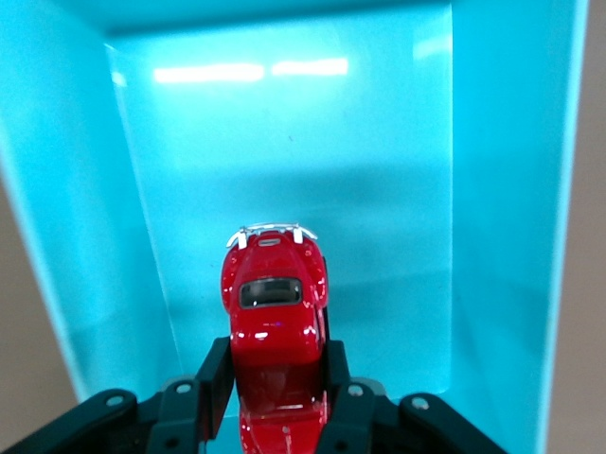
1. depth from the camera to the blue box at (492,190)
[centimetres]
20.9
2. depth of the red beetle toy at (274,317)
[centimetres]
13.8
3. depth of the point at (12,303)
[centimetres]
27.1
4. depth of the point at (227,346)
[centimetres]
15.0
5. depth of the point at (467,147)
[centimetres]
23.2
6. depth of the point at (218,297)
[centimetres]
27.4
